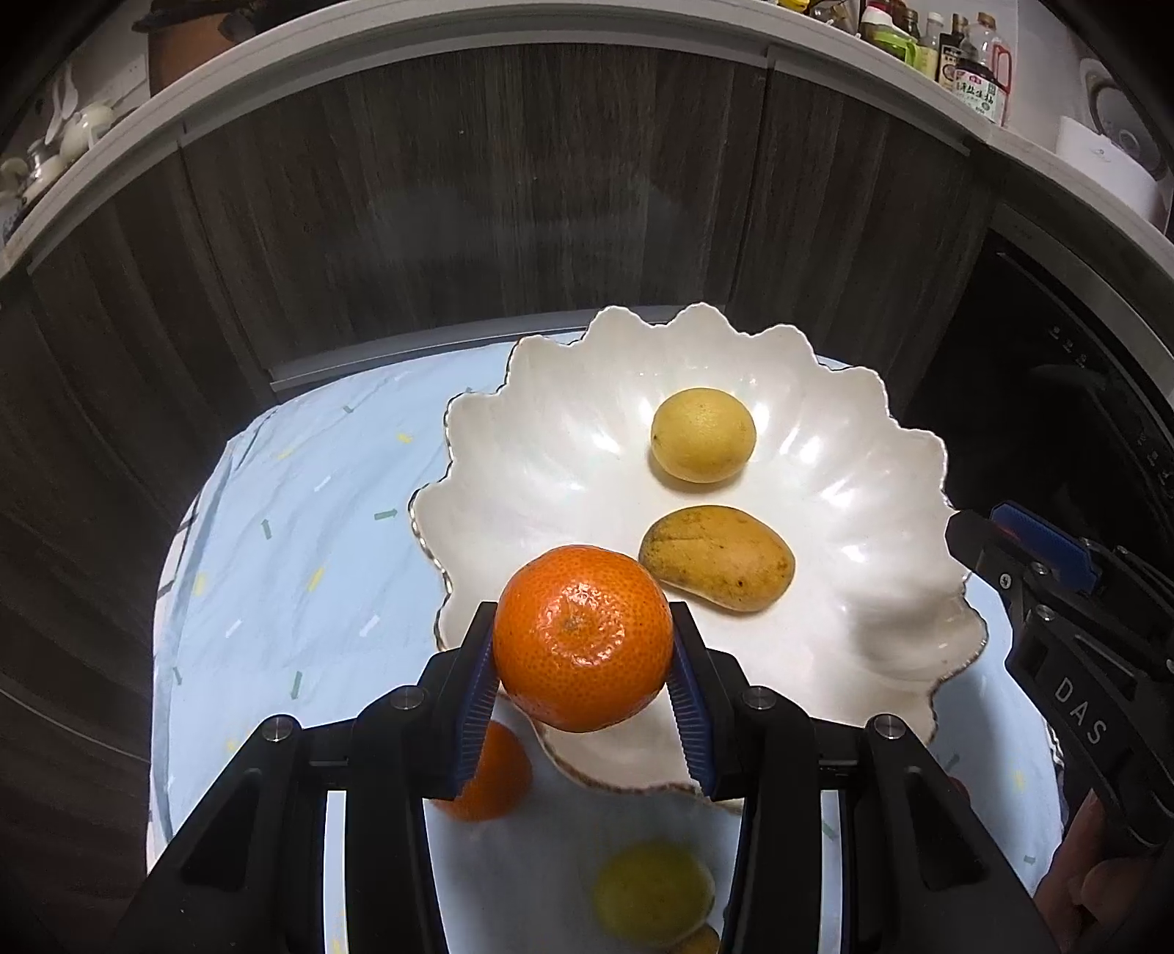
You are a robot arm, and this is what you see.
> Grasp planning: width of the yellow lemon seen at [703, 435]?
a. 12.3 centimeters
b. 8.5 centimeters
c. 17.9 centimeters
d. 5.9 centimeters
d. 5.9 centimeters
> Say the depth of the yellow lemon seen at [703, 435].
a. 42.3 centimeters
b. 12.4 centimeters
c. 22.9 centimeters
c. 22.9 centimeters
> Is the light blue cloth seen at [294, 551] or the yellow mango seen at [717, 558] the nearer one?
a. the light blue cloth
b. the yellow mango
b. the yellow mango
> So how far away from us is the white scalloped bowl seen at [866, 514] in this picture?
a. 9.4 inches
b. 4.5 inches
a. 9.4 inches
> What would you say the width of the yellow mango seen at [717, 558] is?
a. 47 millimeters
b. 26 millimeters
a. 47 millimeters
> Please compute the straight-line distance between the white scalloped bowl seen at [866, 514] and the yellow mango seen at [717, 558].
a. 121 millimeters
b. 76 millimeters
a. 121 millimeters
